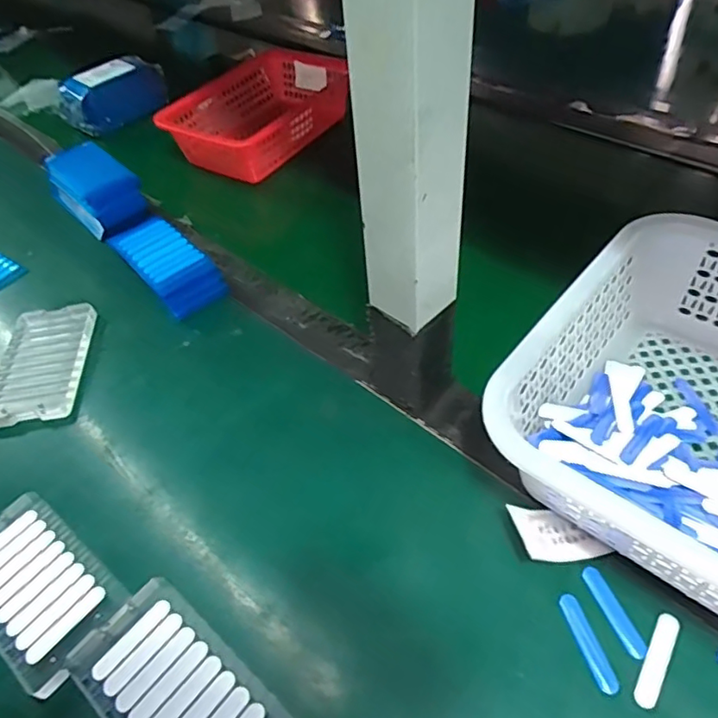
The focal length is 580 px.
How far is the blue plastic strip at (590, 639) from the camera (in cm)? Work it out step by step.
Endpoints: (563, 594), (613, 695)
True size ≈ 6.2 cm
Size in pixels = sqrt((613 - 563)^2 + (695 - 594)^2) = 113 px
Depth = focal length * true size / size in pixels = 580 * 6.2 / 113 = 31.8 cm
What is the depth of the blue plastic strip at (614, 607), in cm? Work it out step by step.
Endpoints: (584, 568), (643, 659)
True size ≈ 6.1 cm
Size in pixels = sqrt((643 - 584)^2 + (659 - 568)^2) = 108 px
Depth = focal length * true size / size in pixels = 580 * 6.1 / 108 = 32.8 cm
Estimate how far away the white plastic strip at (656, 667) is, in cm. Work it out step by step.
Endpoints: (672, 615), (641, 708)
True size ≈ 5.2 cm
Size in pixels = sqrt((672 - 641)^2 + (708 - 615)^2) = 98 px
Depth = focal length * true size / size in pixels = 580 * 5.2 / 98 = 30.8 cm
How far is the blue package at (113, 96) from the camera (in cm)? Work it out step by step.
Endpoints: (62, 116), (163, 74)
True size ≈ 15.2 cm
Size in pixels = sqrt((163 - 62)^2 + (116 - 74)^2) = 109 px
Depth = focal length * true size / size in pixels = 580 * 15.2 / 109 = 80.9 cm
